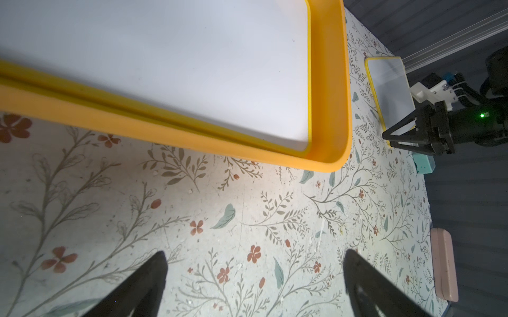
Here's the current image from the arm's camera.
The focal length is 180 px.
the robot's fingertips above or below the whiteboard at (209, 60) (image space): Below
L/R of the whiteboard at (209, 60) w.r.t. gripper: Left
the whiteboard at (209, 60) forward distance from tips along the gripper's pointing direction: 10 centimetres
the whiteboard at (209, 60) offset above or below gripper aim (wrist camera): Up 9 centimetres
